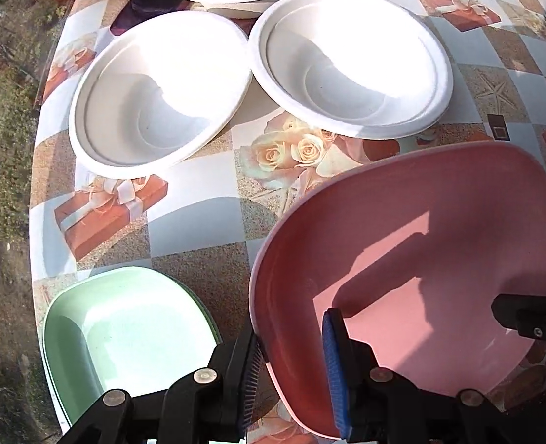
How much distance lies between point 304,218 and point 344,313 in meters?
0.050

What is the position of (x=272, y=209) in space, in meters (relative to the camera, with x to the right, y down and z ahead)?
(0.000, -0.007, 0.181)

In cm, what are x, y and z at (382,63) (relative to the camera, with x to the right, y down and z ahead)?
(7.2, -10.9, 17.7)

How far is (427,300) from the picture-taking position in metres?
0.131

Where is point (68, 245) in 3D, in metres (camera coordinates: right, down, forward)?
(-0.149, 0.015, 0.185)

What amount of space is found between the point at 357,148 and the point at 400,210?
0.257 ft

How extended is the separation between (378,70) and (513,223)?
0.422ft

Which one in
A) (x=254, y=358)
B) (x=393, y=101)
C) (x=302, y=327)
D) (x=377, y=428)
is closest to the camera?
(x=377, y=428)

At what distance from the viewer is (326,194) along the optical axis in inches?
4.43

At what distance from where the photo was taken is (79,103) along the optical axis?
0.536 feet

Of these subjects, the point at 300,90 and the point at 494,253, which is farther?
the point at 300,90

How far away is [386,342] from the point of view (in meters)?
0.135

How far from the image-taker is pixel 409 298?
13.1 cm

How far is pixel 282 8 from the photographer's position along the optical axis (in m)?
0.166

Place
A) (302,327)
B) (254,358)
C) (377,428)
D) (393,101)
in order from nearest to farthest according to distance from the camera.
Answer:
(377,428) → (254,358) → (302,327) → (393,101)

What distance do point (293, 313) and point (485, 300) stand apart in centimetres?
10.3

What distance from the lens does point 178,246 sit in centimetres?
18.1

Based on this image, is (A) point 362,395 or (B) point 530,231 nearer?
(A) point 362,395

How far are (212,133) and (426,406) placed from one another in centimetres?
15.0

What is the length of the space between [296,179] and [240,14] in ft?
0.472

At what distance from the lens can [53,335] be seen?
0.154 meters

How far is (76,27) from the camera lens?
0.230m

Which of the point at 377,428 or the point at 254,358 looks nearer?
the point at 377,428
